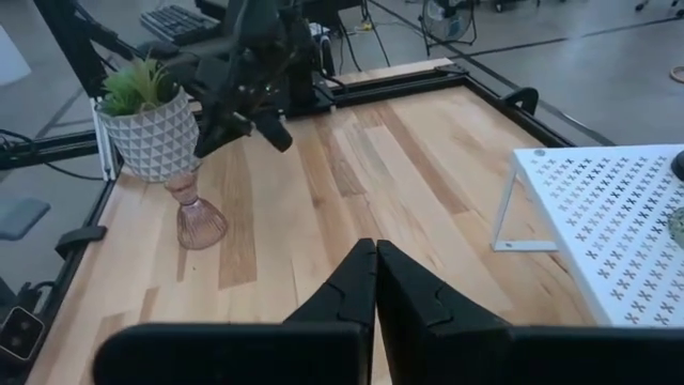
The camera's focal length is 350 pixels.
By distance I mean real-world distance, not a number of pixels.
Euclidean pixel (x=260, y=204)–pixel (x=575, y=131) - 228.9 cm
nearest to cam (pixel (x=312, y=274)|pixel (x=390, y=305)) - pixel (x=390, y=305)
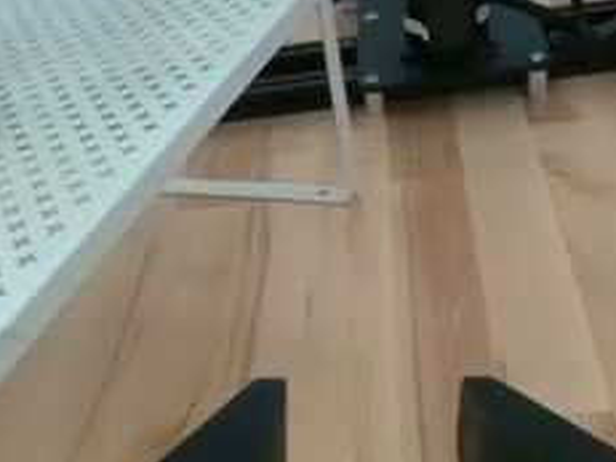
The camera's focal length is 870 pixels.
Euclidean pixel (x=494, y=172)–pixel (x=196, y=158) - 19.9 cm
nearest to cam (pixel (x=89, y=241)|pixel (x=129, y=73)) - pixel (x=89, y=241)
